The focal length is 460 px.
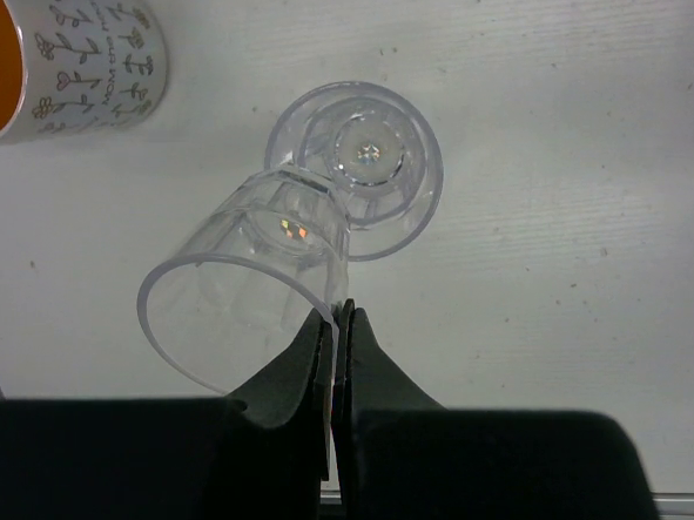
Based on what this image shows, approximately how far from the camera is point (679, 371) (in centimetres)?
31.7

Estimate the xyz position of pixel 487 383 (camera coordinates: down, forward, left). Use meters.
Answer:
(0.094, 0.343, -0.107)

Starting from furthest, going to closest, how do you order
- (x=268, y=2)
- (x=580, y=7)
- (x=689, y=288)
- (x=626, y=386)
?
1. (x=626, y=386)
2. (x=689, y=288)
3. (x=268, y=2)
4. (x=580, y=7)

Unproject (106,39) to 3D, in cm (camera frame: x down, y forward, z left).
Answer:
(-11.0, 23.0, 11.9)

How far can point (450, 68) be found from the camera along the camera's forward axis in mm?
270

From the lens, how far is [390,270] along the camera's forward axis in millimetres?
322

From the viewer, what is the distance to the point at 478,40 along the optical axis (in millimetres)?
263

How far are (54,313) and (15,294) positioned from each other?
34 mm

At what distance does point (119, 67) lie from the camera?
0.791 feet

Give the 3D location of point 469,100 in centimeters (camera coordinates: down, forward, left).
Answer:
(-9.7, 27.5, -7.4)

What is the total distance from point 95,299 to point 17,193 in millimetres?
96

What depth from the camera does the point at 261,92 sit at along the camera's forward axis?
11.48 inches

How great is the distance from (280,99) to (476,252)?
6.42 inches

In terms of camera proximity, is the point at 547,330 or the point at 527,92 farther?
the point at 547,330

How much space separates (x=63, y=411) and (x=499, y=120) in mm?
284

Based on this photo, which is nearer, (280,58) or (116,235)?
(280,58)

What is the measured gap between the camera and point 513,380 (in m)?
0.339

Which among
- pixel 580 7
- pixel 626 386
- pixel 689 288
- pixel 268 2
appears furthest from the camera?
pixel 626 386

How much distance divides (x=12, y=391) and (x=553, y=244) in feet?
1.552

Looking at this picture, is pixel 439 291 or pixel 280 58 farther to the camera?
pixel 439 291

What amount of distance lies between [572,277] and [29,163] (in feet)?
1.280

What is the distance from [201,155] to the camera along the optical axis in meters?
0.312

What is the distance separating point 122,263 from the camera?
13.85 inches
